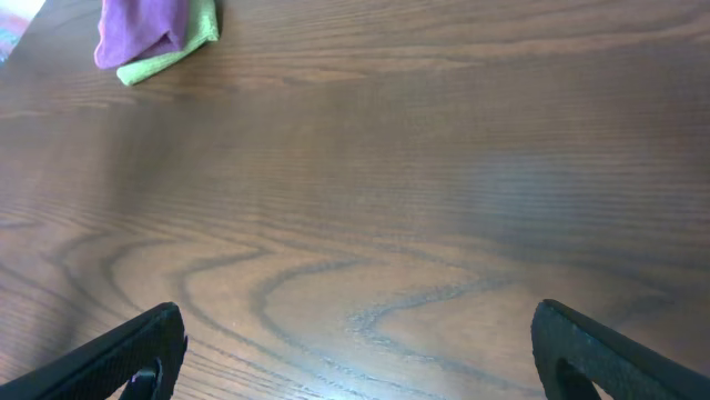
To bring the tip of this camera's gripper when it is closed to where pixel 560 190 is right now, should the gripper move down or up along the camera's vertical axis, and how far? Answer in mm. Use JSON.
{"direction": "up", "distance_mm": 40}

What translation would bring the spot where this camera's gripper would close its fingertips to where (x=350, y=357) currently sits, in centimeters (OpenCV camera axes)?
(-0.1, 7.9, 16.3)

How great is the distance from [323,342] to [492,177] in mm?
176

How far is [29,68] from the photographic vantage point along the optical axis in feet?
2.247

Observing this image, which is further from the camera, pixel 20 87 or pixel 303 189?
pixel 20 87

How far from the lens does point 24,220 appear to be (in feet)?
1.602

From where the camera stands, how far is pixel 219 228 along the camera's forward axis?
350 mm

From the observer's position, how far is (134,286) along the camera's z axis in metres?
0.364

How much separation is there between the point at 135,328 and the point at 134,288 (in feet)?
1.116

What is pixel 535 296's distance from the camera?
22.8 cm

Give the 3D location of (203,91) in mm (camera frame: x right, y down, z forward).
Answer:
(-184, -132, 444)

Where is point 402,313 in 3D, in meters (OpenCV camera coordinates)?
(0.036, 0.082, 0.255)

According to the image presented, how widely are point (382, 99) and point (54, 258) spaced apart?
43.3 cm

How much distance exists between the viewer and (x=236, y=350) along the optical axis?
0.962ft

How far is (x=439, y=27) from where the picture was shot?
34.1cm

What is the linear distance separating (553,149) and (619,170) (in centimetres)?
4.3

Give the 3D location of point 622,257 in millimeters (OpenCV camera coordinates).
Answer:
(166, 36, 218)

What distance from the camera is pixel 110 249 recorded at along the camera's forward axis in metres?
0.399

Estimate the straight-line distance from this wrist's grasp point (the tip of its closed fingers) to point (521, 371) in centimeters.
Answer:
17.4

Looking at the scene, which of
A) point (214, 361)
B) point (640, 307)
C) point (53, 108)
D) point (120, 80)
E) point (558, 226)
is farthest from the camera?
point (53, 108)

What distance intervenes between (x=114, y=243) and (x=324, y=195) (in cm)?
26.1

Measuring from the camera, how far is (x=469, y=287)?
0.245 meters

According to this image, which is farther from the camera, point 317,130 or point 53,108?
point 53,108

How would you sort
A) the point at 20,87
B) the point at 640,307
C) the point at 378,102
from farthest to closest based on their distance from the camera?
the point at 20,87
the point at 378,102
the point at 640,307

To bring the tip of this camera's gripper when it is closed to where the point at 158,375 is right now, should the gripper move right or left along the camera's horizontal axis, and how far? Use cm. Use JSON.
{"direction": "left", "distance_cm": 4.6}

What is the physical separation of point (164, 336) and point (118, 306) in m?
0.345

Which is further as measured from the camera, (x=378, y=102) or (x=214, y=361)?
(x=378, y=102)
